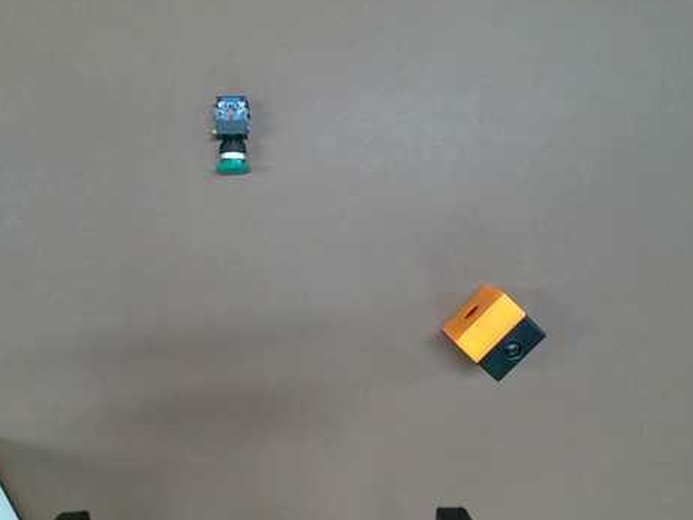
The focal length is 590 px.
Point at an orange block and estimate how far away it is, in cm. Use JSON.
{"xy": [482, 323], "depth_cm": 60.2}
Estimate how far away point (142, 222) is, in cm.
67.4
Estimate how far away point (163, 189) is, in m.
0.666
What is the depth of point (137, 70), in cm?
64.5
